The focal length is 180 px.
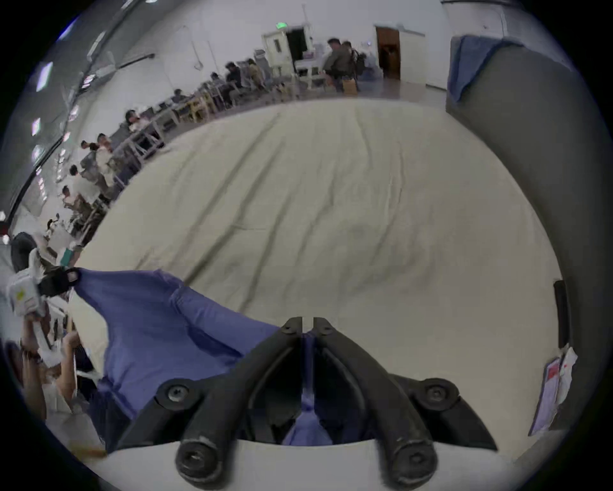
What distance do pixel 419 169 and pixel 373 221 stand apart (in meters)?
0.223

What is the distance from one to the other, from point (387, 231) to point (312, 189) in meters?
0.178

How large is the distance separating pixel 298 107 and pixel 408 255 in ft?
3.095

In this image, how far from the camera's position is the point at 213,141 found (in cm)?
69.8

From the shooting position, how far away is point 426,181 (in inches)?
13.56

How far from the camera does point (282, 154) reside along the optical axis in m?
0.480

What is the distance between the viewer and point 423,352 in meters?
0.181

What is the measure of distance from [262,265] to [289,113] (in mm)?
806

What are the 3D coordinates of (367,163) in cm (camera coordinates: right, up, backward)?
(15.0, 20.0, -40.0)

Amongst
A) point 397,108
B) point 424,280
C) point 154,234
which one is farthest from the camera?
point 397,108

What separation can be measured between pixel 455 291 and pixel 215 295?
389mm

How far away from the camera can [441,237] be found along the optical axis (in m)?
0.265

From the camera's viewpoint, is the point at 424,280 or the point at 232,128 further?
the point at 232,128

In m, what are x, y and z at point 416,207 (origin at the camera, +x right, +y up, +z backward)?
(0.214, 0.074, -0.308)

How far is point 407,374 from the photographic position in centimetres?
17.1

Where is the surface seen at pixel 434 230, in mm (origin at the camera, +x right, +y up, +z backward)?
(232, 27, -275)

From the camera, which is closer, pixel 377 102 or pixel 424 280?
pixel 424 280

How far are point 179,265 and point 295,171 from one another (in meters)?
0.343

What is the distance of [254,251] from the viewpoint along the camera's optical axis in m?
0.311

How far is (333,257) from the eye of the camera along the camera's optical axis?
0.925 feet

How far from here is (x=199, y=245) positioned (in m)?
0.343

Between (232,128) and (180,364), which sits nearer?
(180,364)

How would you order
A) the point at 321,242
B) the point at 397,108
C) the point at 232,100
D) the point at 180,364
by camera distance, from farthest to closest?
the point at 232,100 → the point at 397,108 → the point at 321,242 → the point at 180,364
